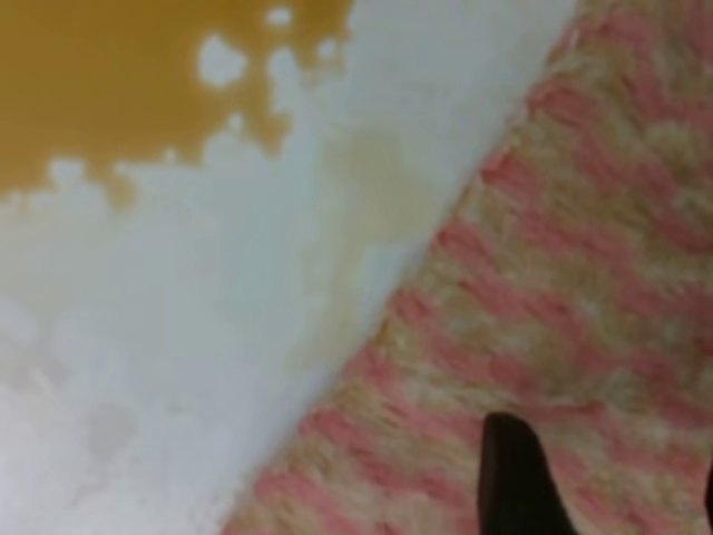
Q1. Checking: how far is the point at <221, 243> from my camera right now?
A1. Roughly 16 cm

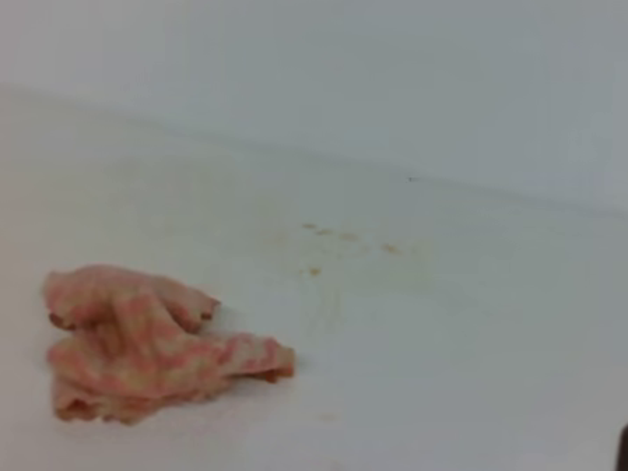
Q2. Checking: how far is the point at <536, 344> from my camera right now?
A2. Roughly 45 cm

